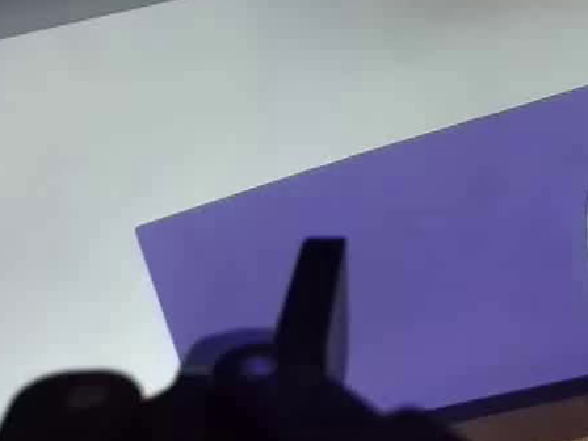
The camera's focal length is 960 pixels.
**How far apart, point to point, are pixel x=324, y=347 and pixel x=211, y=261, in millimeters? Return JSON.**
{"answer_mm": 378}

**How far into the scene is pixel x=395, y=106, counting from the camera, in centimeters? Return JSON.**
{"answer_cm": 48.3}

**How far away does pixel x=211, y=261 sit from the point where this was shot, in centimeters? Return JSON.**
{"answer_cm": 50.4}

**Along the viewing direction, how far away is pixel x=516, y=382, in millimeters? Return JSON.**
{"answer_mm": 490}

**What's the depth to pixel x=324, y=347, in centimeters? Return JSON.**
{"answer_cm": 12.8}

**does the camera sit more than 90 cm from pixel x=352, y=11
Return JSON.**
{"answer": false}

